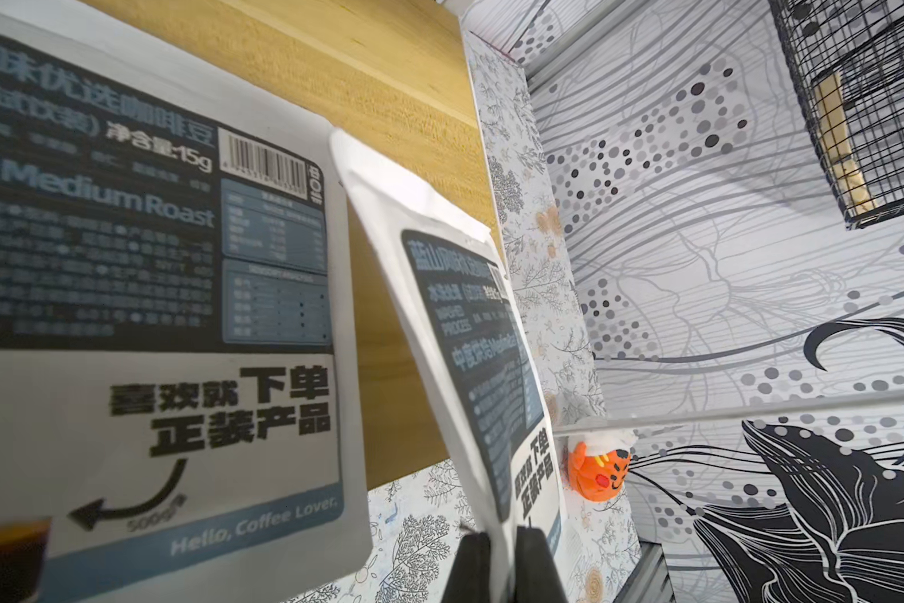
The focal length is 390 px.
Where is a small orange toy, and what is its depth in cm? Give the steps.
Location: (598, 473)
Endpoints: (592, 501), (600, 454)
Size in the image = sqrt((600 - 592)^2 + (501 - 454)^2) = 48 px
Physical size ≈ 5.3 cm
Distance = focal length * physical size / size in the image = 390 * 5.3 / 48 = 43.1 cm
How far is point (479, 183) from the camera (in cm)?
18.9
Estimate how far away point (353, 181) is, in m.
0.08
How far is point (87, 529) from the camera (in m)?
0.07
